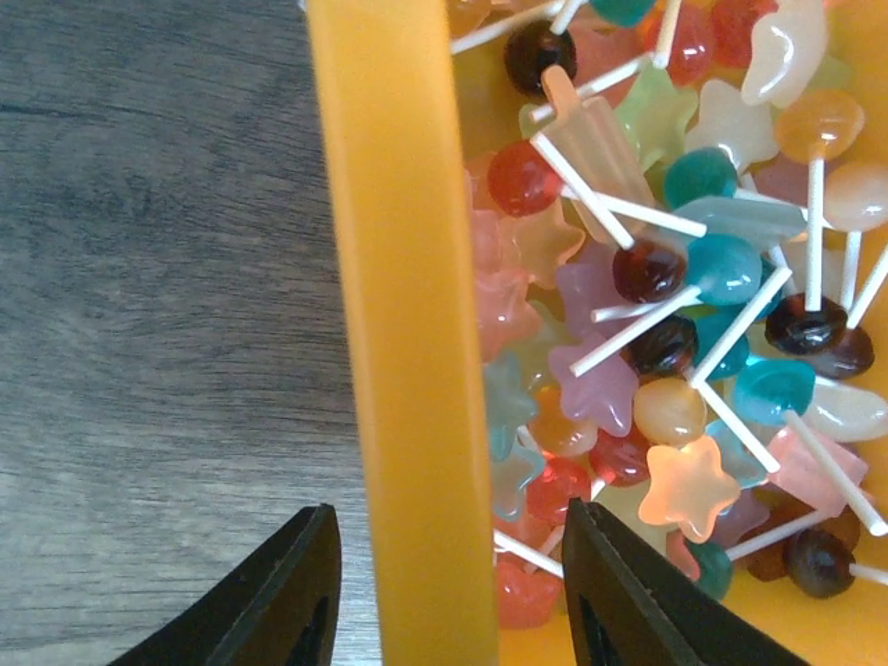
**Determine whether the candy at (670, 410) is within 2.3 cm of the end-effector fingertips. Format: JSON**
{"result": false}

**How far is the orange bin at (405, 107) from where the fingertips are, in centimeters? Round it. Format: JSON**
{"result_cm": 8}

